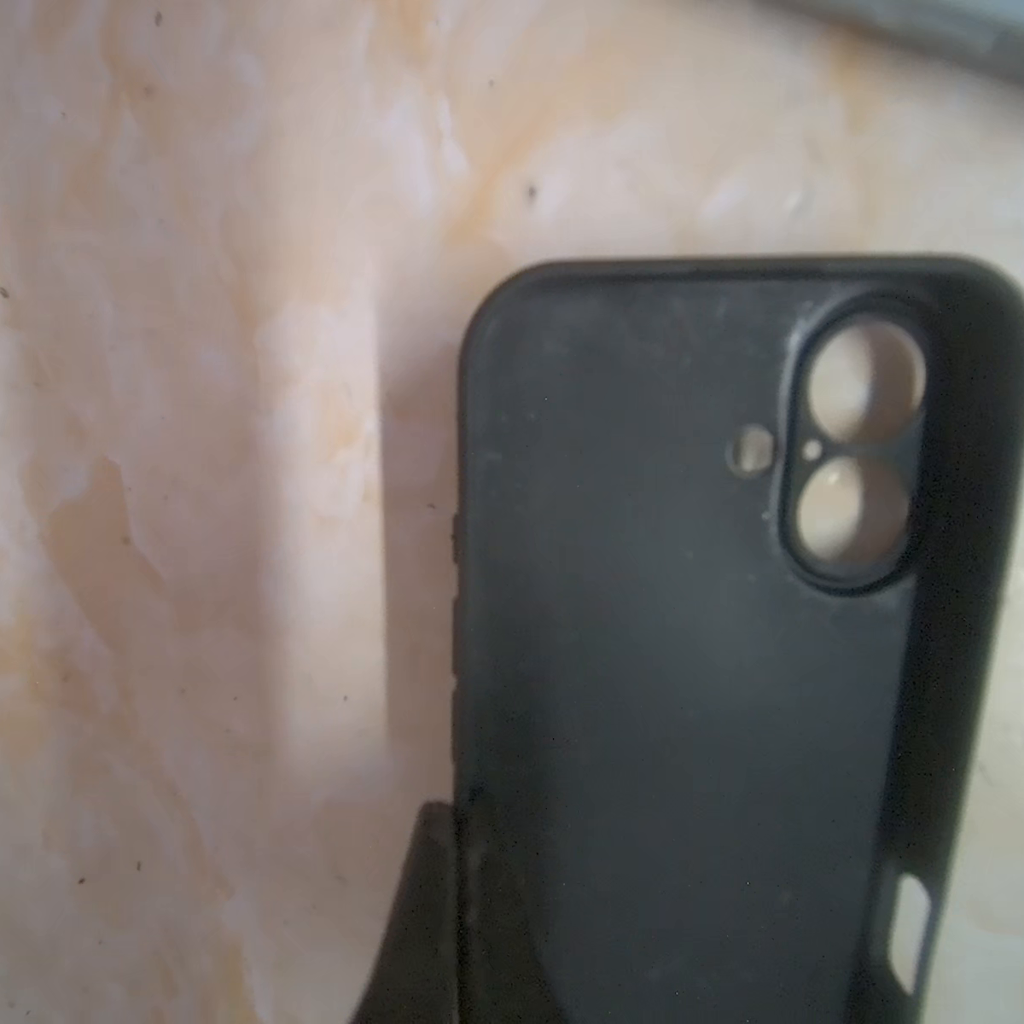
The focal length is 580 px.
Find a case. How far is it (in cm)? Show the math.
Pixel: (691, 664)
Opposite edges: (454, 608), (983, 693)
Span in pixels = √((983 - 454)² + (693 - 608)²) = 536 px
Actual span ≈ 8.2 cm
Distance from the camera = focal length · actual span / span in pixels = 580 · 8.2 / 536 = 8.9 cm
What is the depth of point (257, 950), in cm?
13.9
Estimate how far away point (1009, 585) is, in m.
0.09
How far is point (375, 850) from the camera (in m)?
0.13
